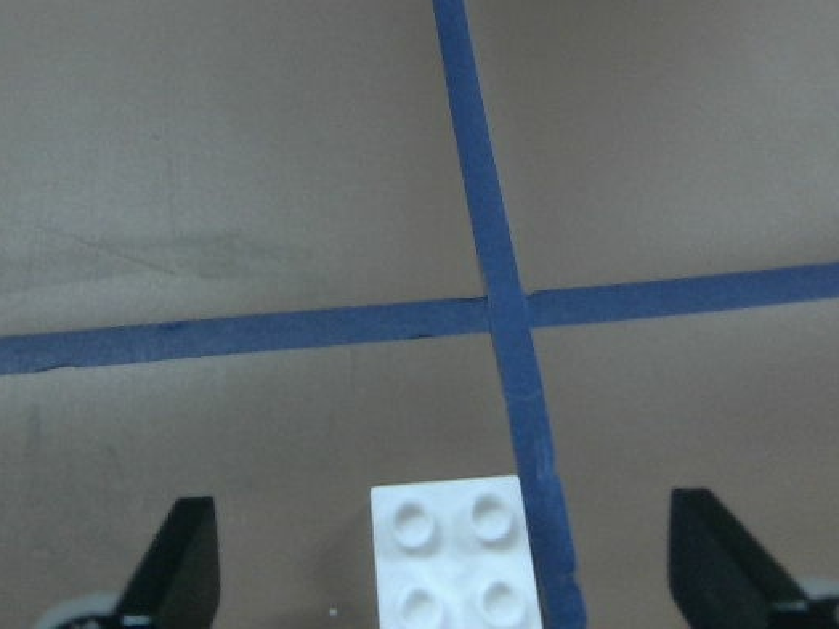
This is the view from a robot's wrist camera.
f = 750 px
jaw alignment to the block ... right by 0.3 cm, down by 0.7 cm
